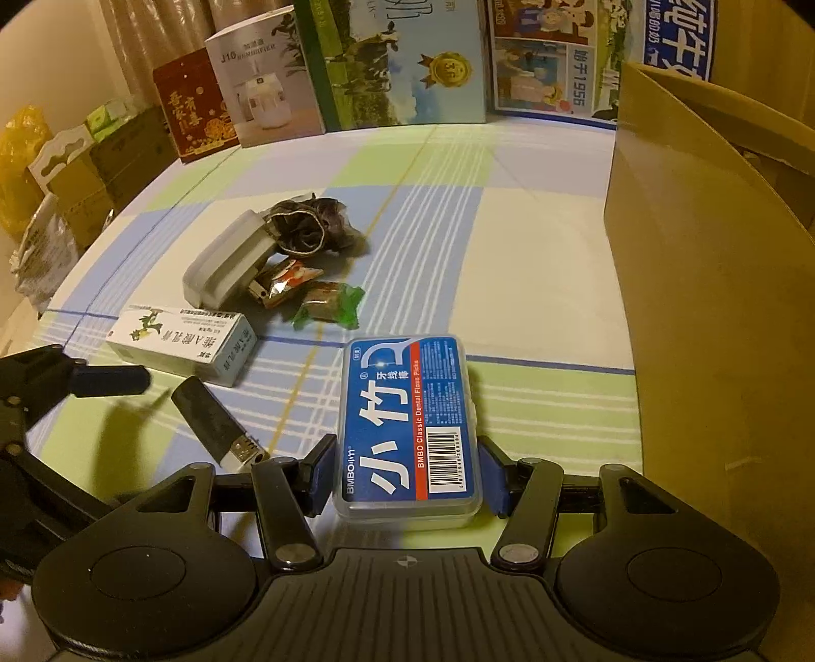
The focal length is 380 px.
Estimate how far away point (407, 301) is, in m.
0.23
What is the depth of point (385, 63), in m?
0.34
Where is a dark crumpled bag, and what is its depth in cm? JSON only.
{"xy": [316, 224], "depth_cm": 22.9}
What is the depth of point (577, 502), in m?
0.09
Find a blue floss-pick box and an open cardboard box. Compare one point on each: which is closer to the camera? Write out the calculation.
Blue floss-pick box: pixel (410, 425), depth: about 13.0 cm
Open cardboard box: pixel (713, 285), depth: about 9.1 cm
Depths: 9.1 < 13.0
Answer: open cardboard box
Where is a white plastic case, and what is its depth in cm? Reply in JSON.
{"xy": [229, 263], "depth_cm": 20.2}
